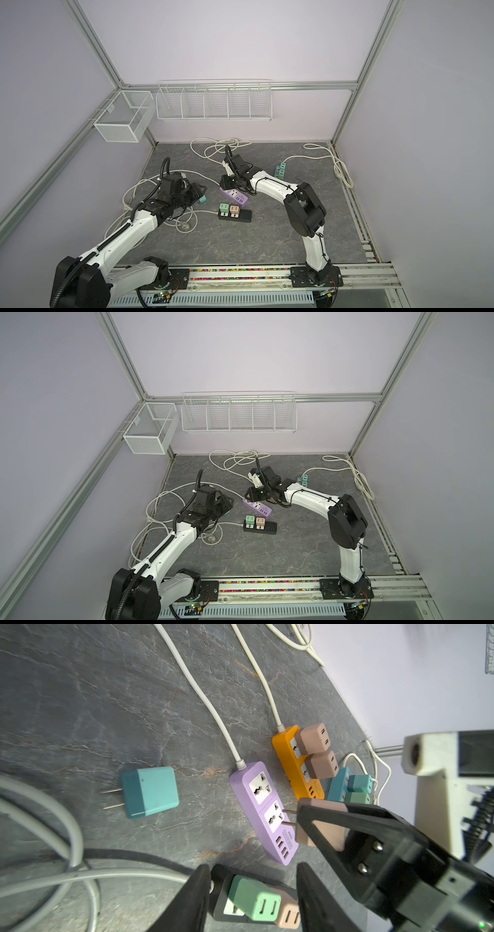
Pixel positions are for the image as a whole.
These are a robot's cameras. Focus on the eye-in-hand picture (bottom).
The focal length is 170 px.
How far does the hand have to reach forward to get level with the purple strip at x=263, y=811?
Around 5.5 in
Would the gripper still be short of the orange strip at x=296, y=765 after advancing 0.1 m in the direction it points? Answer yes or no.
Yes
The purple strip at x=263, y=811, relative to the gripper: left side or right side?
Right
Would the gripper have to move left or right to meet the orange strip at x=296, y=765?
Right
